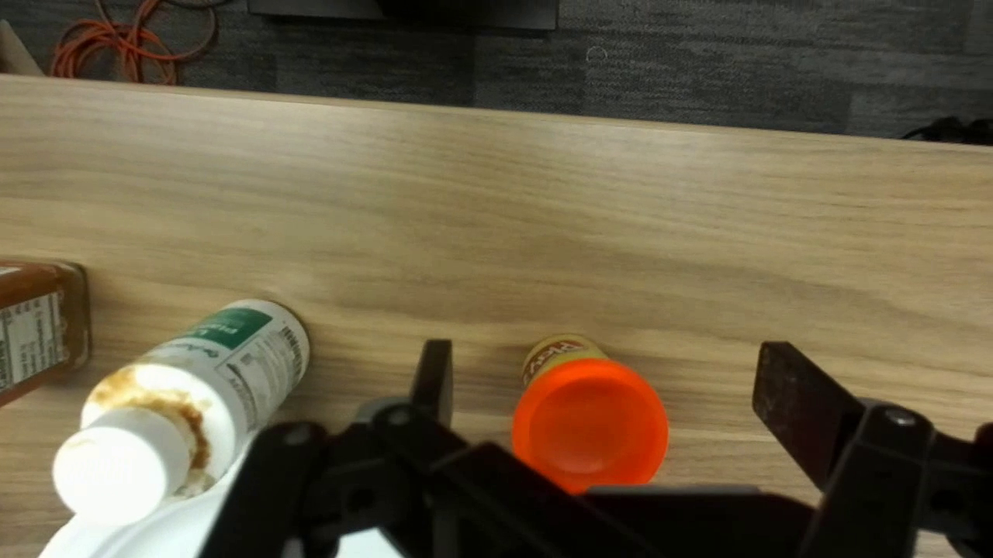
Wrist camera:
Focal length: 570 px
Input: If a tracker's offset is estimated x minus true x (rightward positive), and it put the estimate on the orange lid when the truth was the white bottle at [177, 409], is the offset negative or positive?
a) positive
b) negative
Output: a
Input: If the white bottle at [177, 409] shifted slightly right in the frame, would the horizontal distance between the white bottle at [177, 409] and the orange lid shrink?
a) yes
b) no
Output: a
